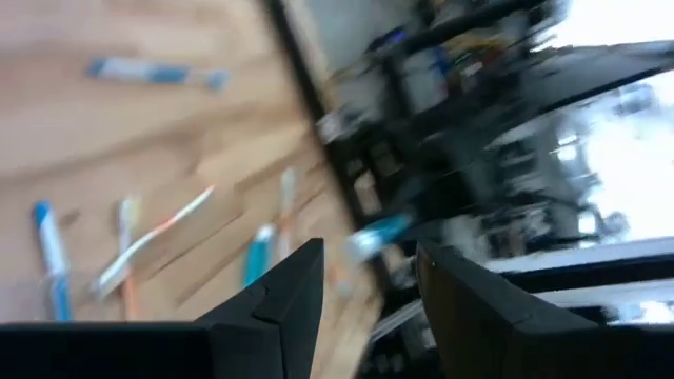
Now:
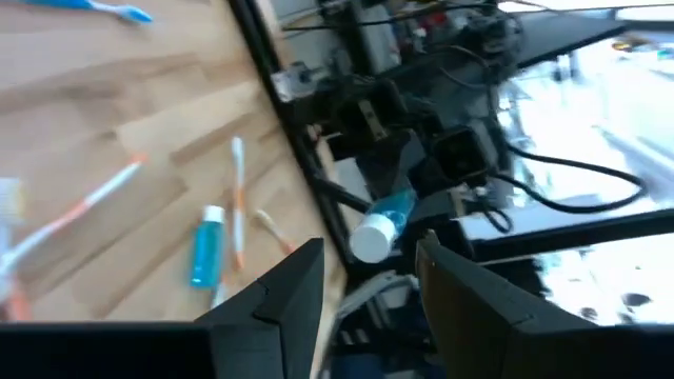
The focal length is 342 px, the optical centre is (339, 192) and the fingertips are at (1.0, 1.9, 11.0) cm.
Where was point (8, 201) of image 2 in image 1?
[130, 213]
